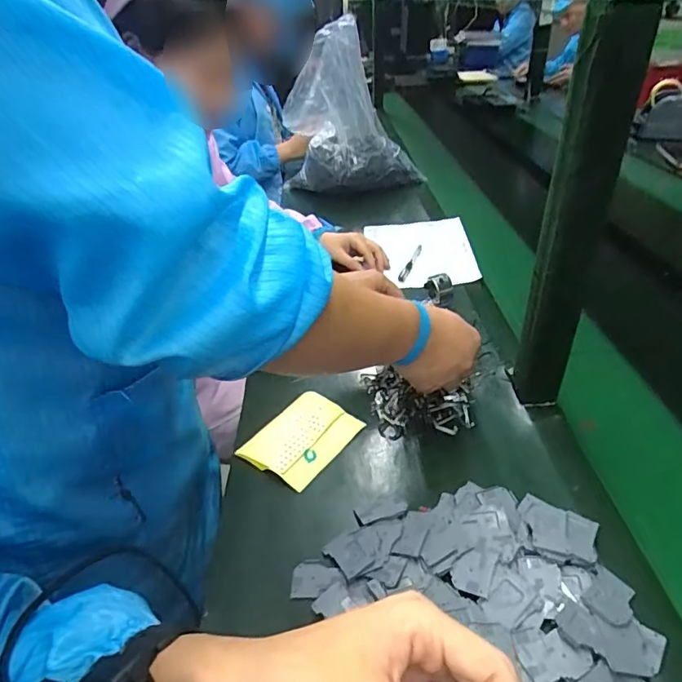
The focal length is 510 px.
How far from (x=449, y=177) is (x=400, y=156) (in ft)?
0.792

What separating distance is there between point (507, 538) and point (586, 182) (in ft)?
1.151

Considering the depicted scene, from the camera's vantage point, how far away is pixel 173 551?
18.70 inches

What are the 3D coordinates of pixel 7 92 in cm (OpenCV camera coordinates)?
(-12.9, -9.6, 19.7)

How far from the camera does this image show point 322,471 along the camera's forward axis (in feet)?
1.850

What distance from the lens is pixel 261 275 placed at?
0.276 metres

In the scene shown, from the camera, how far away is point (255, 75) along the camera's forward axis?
6.472 ft

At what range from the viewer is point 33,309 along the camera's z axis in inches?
12.31

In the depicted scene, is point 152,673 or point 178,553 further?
point 178,553

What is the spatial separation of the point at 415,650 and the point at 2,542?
1.022 ft

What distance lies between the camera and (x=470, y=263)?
1.181m

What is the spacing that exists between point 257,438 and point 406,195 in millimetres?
1062

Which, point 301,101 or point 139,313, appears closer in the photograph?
point 139,313

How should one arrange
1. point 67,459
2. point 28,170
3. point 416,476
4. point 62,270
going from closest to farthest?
point 28,170 < point 62,270 < point 67,459 < point 416,476

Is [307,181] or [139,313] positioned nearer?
[139,313]

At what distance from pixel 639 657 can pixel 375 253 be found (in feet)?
2.399

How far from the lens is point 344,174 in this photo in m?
1.319

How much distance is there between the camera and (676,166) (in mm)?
1561

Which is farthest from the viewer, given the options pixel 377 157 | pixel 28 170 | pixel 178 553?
pixel 377 157

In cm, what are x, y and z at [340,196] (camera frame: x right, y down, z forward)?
(-0.1, -41.8, 147.4)

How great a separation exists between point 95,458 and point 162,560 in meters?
0.135

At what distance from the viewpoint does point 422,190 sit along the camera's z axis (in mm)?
1518

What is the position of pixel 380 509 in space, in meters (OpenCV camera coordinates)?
(0.039, 0.166, 0.504)
